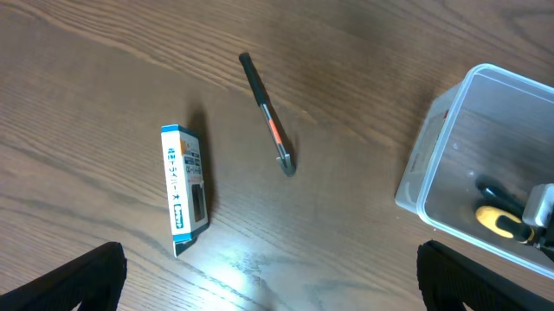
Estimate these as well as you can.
Q: Of the right or left border of the picture, which does the container at (x=486, y=138) sit nearer to?
[a] left
[b] right
A: [b] right
Q: If the gripper pushed the fat yellow-and-black handle sideways away from itself, which way would the fat yellow-and-black handle slide, left or right, from the camera's view?
[a] left
[b] right
A: [b] right
Q: As seen from the camera, a string stretched from the fat yellow-and-black handle to the gripper would run in which direction, right or left?
[a] left
[b] right
A: [a] left
